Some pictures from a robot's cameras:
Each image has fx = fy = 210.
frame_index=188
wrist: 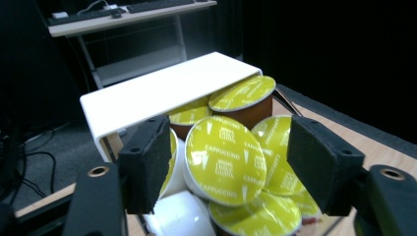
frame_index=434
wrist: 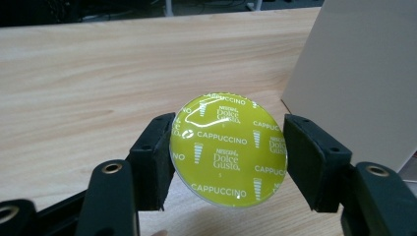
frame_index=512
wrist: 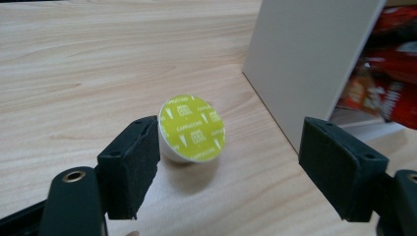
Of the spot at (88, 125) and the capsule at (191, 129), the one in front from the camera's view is the capsule at (191, 129).
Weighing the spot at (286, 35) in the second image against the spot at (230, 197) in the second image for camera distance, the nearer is the spot at (230, 197) in the second image.
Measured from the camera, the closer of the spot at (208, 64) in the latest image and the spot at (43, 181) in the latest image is the spot at (43, 181) in the latest image.
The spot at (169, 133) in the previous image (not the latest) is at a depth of 3.3 inches.
